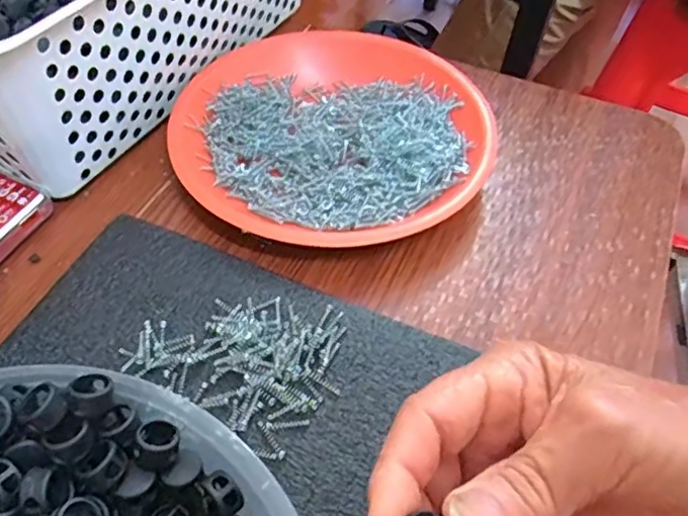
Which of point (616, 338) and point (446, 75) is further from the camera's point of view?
point (446, 75)

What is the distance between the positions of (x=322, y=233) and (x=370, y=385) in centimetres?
8.5

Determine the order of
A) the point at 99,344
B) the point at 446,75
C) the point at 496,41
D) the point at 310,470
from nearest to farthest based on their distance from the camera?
the point at 310,470 → the point at 99,344 → the point at 446,75 → the point at 496,41

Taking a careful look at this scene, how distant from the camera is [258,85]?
15.79 inches

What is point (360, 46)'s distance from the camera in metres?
0.421

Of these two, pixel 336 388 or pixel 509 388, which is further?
pixel 336 388

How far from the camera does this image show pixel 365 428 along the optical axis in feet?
0.872

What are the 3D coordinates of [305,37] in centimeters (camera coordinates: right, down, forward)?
(-2.8, -15.7, 42.4)

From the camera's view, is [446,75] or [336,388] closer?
[336,388]

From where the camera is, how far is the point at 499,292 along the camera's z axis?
0.336m

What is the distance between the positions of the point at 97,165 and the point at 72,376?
15.9cm

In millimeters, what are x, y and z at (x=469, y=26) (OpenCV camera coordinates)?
(174, -320, 836)

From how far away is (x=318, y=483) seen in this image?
0.820 ft

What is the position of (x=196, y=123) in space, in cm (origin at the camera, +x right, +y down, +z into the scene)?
(-9.3, -8.4, 36.9)

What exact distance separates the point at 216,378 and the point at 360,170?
0.149 meters

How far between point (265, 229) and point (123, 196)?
106mm

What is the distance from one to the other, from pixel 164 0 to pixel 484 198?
0.741 feet

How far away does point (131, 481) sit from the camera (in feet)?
0.719

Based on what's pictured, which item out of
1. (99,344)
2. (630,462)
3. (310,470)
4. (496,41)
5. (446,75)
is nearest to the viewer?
(630,462)

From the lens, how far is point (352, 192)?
0.343 meters

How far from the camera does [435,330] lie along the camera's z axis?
31.2 centimetres

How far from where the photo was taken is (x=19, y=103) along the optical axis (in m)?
0.284

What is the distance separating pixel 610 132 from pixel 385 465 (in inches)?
12.70
